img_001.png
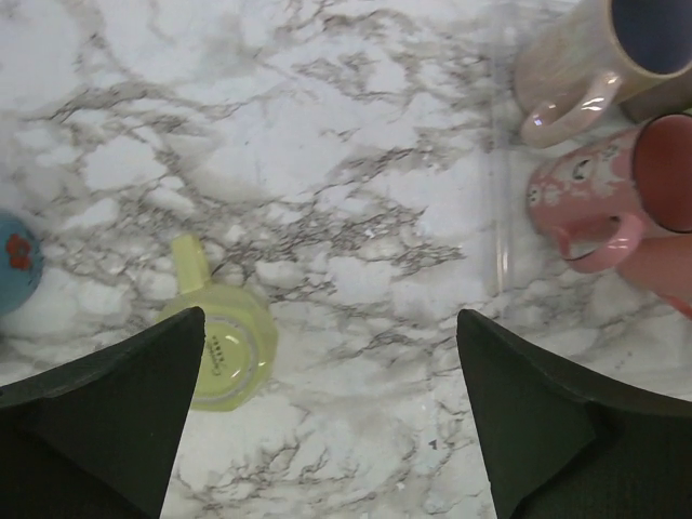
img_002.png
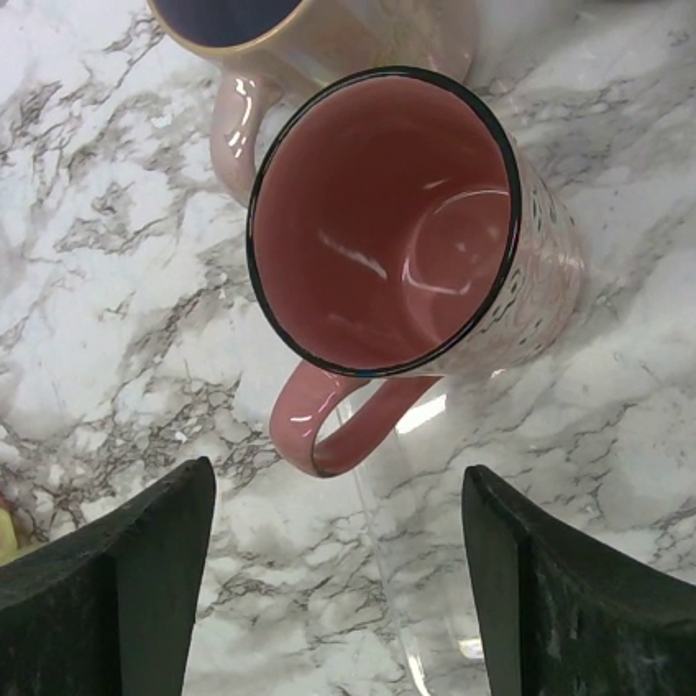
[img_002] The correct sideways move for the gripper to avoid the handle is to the right.
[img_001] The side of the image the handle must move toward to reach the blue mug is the left.
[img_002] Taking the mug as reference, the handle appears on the left side in the photo.
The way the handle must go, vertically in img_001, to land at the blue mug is down.
